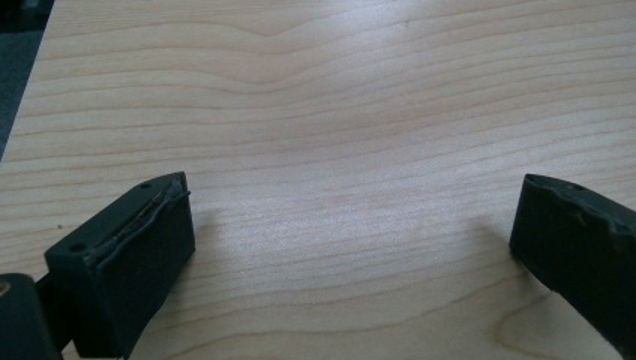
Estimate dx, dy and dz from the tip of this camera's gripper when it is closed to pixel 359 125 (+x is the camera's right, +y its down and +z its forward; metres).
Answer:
(0.005, -0.021, 0.003)

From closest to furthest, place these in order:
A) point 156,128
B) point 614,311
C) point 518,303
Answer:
1. point 614,311
2. point 518,303
3. point 156,128

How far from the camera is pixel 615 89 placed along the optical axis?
0.120 metres

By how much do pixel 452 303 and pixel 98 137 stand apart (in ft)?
0.419

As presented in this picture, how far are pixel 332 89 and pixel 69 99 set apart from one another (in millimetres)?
98

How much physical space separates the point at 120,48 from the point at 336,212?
0.361 ft

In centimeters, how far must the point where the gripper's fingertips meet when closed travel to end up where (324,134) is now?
2.0

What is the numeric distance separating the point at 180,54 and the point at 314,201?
0.082 metres

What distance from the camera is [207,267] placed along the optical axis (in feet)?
0.314

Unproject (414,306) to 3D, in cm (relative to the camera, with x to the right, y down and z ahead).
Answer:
(2.7, 3.5, 9.1)

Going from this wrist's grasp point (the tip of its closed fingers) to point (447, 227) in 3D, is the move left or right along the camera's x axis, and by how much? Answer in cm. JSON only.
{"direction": "right", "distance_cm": 3.0}

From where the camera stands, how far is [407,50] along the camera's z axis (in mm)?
128

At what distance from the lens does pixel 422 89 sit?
0.121 metres

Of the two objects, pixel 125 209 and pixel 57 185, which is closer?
pixel 125 209

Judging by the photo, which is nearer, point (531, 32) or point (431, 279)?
point (431, 279)

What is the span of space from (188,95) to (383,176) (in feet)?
0.253

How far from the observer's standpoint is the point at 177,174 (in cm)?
8.1

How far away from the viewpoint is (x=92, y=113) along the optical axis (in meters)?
0.118

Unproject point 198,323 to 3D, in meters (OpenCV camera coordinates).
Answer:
(-0.033, 0.040, 0.090)

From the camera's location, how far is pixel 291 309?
0.298ft

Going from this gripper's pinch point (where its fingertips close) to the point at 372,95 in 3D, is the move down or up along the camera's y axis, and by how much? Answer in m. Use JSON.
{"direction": "up", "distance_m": 0.033}

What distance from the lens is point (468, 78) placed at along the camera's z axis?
0.122 m

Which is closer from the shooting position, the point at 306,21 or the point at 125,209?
the point at 125,209

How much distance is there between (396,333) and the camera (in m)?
0.088

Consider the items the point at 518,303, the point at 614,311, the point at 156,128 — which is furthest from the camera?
the point at 156,128

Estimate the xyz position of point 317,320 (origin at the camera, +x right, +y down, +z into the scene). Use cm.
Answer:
(0.0, 3.9, 9.0)

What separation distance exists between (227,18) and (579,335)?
16.2 centimetres
